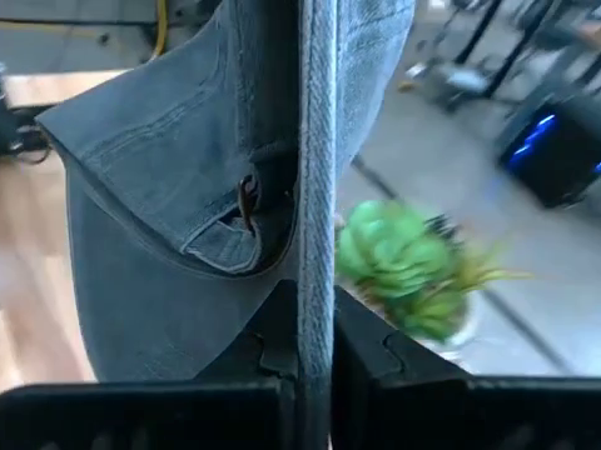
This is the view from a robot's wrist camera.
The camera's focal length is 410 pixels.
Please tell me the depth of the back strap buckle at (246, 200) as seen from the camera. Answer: 12.6 cm
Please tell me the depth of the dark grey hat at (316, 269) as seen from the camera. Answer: 7.3 cm
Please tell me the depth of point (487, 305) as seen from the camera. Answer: 178.5 cm
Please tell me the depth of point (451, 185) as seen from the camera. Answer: 240.7 cm
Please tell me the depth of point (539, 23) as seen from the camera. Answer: 296.5 cm
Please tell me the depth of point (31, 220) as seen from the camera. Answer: 43.3 cm
